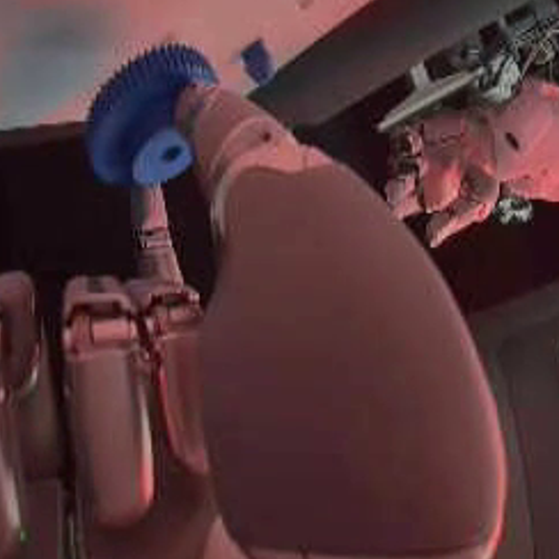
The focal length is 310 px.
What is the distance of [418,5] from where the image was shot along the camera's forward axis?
0.26 metres

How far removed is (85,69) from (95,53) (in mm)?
11

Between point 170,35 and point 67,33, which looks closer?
point 67,33

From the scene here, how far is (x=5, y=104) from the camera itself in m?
0.10

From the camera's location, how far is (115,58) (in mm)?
132

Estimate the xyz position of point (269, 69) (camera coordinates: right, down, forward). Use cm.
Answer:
(-0.5, -12.2, 20.6)

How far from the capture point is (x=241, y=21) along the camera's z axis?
0.17m

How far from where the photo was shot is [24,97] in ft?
0.36

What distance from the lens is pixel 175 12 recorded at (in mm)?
128

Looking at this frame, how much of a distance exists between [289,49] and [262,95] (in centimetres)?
7.7

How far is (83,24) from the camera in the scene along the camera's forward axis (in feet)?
0.32

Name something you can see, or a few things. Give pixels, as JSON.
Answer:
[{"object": "gear", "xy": [150, 115]}]

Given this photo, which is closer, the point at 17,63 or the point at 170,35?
the point at 17,63

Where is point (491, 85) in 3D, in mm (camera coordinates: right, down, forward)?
(957, -644, 1099)

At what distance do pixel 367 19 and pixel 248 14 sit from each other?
149 millimetres

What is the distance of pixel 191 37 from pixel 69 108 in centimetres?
8.1

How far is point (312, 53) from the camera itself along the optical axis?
0.27m
